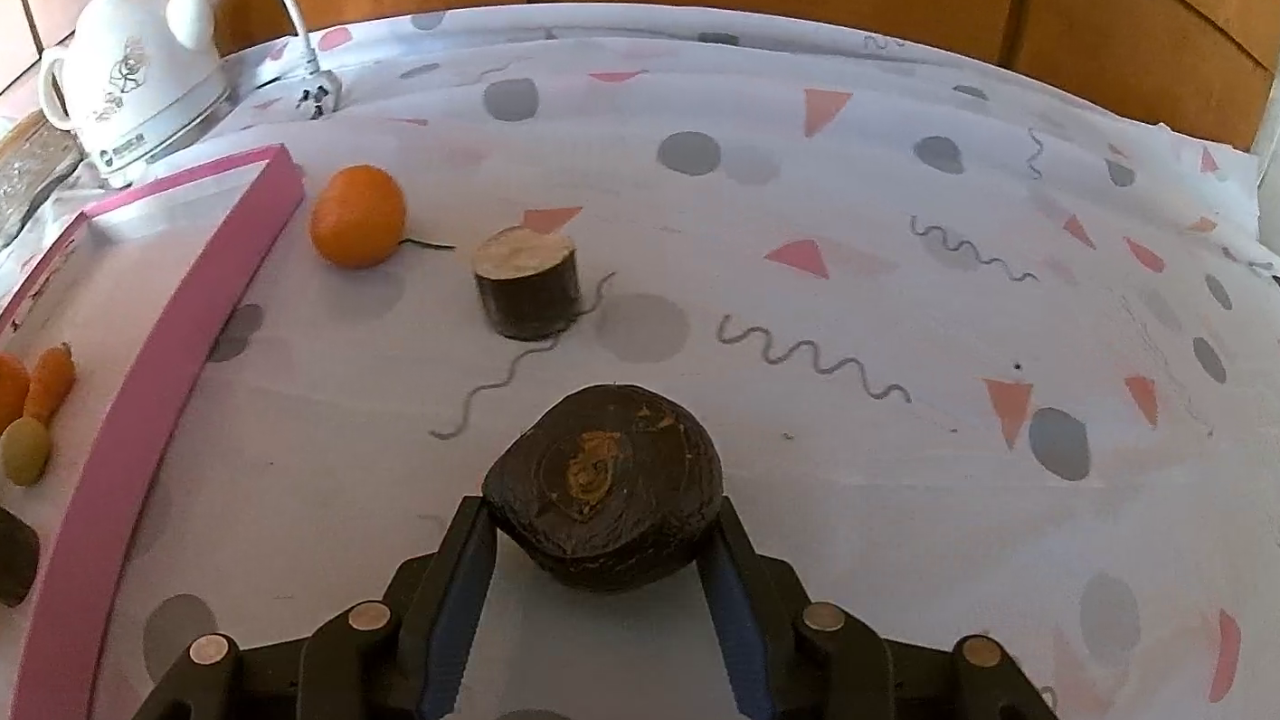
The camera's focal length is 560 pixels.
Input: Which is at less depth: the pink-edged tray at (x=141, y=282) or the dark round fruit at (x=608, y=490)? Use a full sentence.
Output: In this photo, of the pink-edged tray at (x=141, y=282) and the dark round fruit at (x=608, y=490), the one closer to the camera is the dark round fruit.
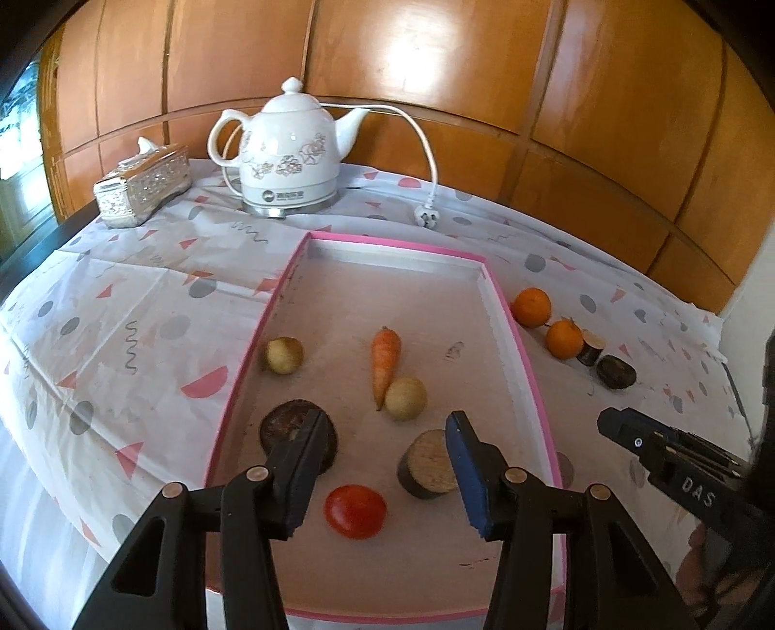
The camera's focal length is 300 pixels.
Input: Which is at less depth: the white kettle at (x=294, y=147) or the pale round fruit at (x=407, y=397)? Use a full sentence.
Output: In this photo, of the white kettle at (x=294, y=147) and the pale round fruit at (x=407, y=397), the one closer to the camera is the pale round fruit.
